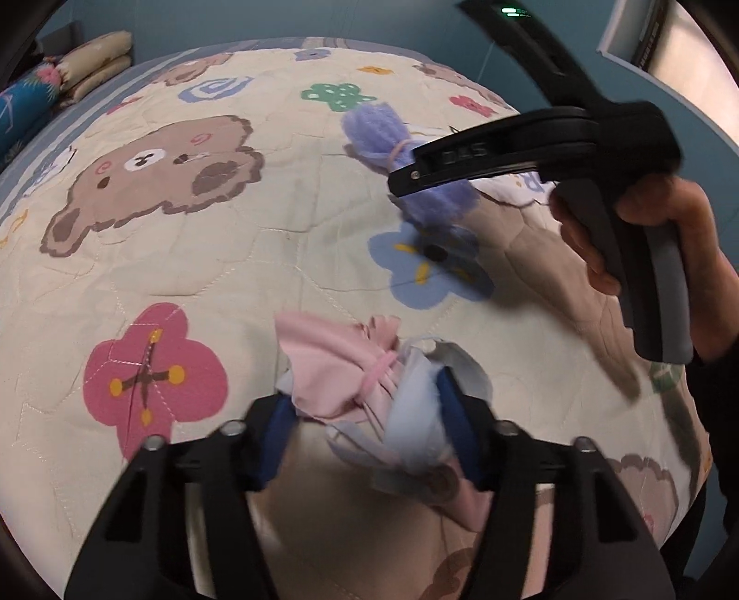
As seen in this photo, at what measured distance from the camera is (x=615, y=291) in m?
0.112

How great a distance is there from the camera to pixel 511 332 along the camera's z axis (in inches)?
5.82

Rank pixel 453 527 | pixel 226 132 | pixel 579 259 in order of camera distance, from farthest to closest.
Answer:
pixel 226 132
pixel 579 259
pixel 453 527

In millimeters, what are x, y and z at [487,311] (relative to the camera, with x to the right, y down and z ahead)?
(67, 7, 153)

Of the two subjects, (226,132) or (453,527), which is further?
(226,132)

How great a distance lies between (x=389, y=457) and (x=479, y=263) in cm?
13.2

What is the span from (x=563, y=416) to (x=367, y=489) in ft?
0.367

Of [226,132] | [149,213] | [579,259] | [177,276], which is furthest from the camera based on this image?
[226,132]

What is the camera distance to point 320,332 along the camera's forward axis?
0.109 m

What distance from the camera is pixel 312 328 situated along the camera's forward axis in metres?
0.109

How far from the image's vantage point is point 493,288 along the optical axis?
0.539 feet

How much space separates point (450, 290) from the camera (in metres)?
0.159

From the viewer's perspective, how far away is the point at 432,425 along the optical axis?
0.098 m

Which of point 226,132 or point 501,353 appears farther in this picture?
point 226,132

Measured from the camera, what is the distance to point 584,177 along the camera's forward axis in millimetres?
82

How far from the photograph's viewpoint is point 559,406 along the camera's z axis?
124 mm

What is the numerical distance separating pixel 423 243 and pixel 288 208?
91 mm

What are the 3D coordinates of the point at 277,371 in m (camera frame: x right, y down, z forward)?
(-0.039, 0.030, 0.114)

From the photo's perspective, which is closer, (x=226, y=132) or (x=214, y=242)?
(x=214, y=242)

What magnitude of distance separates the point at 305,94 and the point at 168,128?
17.4 centimetres

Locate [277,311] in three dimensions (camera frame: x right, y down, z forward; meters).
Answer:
(-0.044, 0.006, 0.132)

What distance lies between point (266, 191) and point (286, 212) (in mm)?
30

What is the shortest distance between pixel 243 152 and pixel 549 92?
22.7cm
